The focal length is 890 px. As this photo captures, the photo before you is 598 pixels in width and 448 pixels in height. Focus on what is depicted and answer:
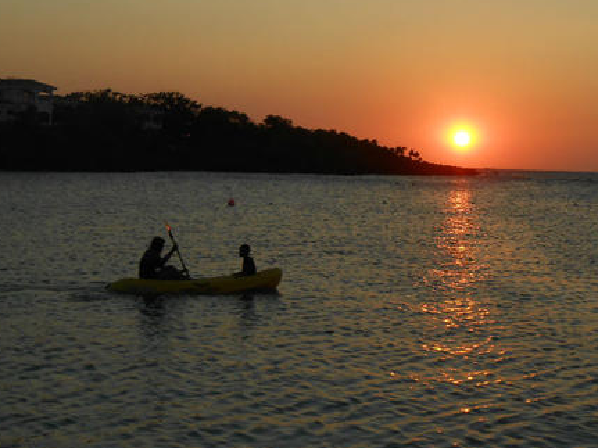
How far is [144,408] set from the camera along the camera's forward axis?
17910mm

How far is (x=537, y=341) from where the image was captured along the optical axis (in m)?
24.6

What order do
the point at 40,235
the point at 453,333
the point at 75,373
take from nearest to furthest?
the point at 75,373 → the point at 453,333 → the point at 40,235

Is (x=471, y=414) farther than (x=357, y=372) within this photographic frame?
No

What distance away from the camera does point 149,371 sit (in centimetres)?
2096

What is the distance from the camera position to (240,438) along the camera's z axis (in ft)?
52.3

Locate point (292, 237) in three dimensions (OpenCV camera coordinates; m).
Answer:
(-0.37, 0.84, 56.37)

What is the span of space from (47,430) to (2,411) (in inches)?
63.3

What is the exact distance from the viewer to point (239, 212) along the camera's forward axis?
78.6 metres

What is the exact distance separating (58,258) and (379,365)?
24.0m

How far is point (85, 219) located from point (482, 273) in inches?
1301

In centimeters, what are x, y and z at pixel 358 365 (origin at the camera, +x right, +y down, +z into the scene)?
(144, 332, 2148)

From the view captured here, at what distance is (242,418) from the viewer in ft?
56.5

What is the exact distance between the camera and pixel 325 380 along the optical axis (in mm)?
19978

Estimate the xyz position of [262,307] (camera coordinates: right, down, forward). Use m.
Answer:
(-1.13, 2.69, 29.96)

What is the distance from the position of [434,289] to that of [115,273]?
42.7ft

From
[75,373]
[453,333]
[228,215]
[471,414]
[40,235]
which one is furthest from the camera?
[228,215]

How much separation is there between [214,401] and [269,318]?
374 inches

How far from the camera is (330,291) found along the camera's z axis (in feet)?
111

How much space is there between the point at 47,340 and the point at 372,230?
4241 centimetres

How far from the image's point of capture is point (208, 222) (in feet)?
221

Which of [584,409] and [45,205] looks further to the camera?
[45,205]

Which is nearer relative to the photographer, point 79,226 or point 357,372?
point 357,372
